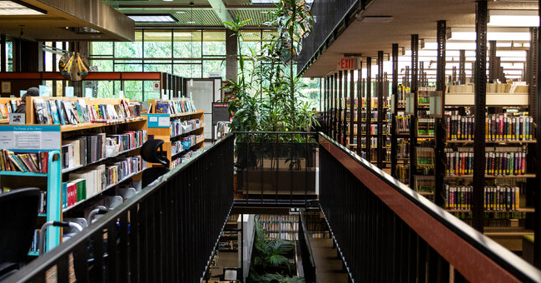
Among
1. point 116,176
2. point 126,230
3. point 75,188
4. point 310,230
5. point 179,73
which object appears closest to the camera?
point 126,230

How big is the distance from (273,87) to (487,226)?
4189 mm

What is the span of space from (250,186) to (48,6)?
468 cm

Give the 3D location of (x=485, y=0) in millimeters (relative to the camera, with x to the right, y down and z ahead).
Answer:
(2080, -1364, 5673)

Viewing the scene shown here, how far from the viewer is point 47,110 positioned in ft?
22.1

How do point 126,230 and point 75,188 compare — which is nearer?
point 126,230

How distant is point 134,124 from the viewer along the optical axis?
10485 mm

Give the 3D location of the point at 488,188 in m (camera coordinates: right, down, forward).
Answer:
(2.75, 0.59, 7.43)

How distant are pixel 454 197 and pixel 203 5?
10.4 m

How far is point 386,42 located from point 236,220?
201 inches

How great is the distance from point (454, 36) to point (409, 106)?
173 centimetres

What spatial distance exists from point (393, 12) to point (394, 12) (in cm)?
6

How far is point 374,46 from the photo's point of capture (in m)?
10.1

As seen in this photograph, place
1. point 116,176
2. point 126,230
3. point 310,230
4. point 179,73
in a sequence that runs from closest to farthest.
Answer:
point 126,230
point 116,176
point 310,230
point 179,73

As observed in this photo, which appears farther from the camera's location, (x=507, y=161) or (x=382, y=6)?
(x=507, y=161)

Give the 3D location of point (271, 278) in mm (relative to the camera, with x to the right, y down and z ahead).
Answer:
(25, 2646, 11417)

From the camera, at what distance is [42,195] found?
622 cm

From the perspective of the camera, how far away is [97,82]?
58.9ft

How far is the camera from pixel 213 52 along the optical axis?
20.4 metres

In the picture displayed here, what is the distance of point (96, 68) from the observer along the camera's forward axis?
20533mm

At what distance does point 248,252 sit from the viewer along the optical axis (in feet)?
42.5

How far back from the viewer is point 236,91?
10.1 meters
